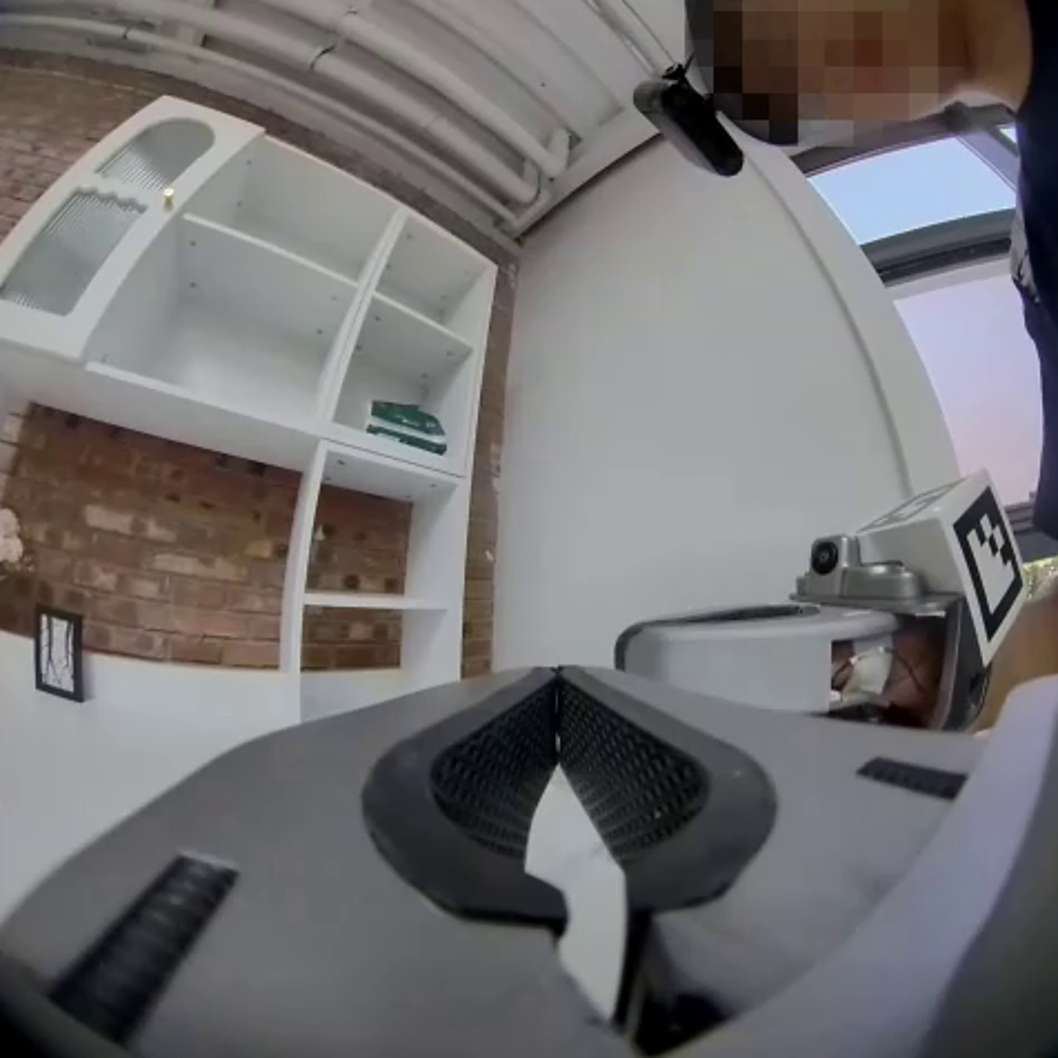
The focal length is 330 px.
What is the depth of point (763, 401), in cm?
63.6
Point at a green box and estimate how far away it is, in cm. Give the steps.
Pixel: (403, 427)
Opposite edges: (370, 414), (445, 434)
Size in pixels = sqrt((445 - 370)^2 + (434 - 414)^2) = 78 px
Actual size: about 15.5 cm
Depth = focal length * actual size / size in pixels = 330 * 15.5 / 78 = 65.6 cm
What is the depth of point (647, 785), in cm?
6.0
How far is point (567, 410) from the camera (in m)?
1.023
